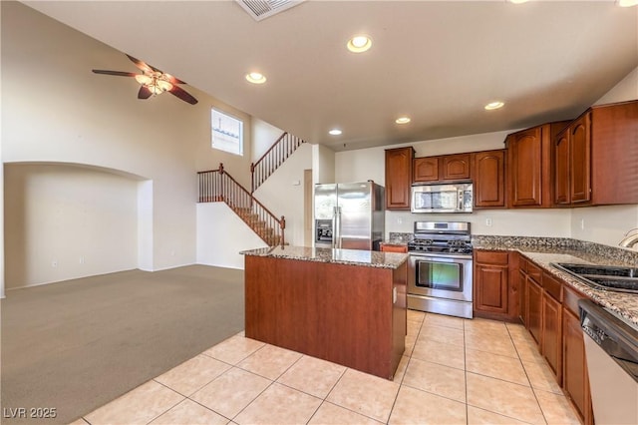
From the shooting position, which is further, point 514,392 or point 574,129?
point 574,129

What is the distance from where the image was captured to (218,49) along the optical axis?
6.58 ft

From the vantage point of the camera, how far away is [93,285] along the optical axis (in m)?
4.79

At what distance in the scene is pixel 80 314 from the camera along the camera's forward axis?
3.39m

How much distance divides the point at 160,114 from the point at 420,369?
23.8ft

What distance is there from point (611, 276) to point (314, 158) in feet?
12.8

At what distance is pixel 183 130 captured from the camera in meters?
6.89

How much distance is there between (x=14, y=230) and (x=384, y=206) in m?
6.54

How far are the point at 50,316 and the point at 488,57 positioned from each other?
18.3 ft

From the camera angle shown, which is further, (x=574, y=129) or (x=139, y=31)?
(x=574, y=129)

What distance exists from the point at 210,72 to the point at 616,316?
125 inches

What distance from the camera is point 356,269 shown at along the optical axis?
2.21 meters

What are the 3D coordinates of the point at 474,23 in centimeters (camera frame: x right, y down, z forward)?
(102, -125, 171)

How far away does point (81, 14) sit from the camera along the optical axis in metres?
1.64

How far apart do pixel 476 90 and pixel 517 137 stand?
4.39ft

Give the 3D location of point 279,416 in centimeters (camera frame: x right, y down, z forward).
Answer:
(-26, 134, 170)

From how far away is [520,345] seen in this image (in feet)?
8.63

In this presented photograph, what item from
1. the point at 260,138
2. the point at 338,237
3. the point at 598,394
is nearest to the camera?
the point at 598,394

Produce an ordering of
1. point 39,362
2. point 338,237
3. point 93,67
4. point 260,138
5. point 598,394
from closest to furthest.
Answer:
point 598,394, point 39,362, point 338,237, point 93,67, point 260,138

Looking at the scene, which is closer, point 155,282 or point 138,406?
point 138,406

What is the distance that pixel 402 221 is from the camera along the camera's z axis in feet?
14.9

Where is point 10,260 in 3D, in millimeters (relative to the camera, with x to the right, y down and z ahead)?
(-5368, 841, 4512)

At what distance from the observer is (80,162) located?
4.87 meters
